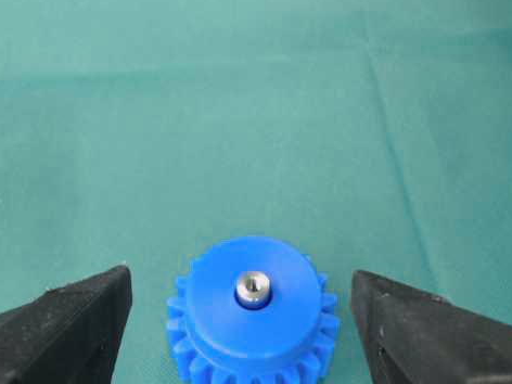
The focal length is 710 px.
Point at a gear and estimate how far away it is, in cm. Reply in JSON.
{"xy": [253, 327], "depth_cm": 24.4}
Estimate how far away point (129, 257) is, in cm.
31.0
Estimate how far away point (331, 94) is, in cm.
35.8
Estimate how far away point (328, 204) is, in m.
0.33
